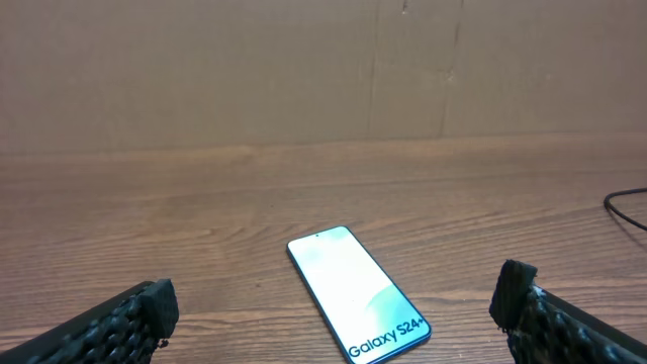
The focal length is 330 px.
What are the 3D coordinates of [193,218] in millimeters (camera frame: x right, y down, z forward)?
(-163, 44, 408)

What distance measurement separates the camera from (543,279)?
0.322 meters

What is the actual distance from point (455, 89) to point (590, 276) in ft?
1.261

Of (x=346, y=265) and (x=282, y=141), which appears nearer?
(x=346, y=265)

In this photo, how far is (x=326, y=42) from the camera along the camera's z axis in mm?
539

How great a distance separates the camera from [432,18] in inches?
21.30

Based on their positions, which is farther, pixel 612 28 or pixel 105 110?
pixel 612 28

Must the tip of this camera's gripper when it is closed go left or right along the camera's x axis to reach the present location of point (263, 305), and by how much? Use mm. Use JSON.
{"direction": "left", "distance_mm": 54}

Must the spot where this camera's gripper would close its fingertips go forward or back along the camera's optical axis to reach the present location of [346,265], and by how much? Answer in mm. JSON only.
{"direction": "forward", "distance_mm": 230}

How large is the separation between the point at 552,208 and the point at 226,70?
0.521 meters

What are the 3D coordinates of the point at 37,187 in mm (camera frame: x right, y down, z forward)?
(-417, 6, 473)

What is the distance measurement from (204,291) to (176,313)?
0.766 ft

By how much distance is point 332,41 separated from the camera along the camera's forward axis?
54.0 centimetres

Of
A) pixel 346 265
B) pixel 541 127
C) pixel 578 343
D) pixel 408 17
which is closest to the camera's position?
pixel 578 343

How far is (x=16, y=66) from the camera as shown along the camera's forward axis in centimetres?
49.5

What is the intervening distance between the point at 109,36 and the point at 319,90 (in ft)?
1.094

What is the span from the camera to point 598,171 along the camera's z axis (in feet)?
1.701

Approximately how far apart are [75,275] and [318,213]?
0.265 metres

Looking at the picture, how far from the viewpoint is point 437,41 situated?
0.559 m

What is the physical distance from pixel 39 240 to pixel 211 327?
256 millimetres

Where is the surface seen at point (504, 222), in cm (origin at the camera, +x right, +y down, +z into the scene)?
(22.2, 4.9, 40.1)

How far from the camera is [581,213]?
41.8cm

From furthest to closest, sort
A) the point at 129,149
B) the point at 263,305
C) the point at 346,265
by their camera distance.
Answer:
the point at 129,149, the point at 346,265, the point at 263,305

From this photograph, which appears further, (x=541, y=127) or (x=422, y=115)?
(x=541, y=127)

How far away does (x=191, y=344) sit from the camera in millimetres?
263

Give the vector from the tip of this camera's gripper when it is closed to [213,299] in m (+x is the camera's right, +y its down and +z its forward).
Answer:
(-0.101, 0.074, 0.207)

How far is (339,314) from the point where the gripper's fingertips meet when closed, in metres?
0.199
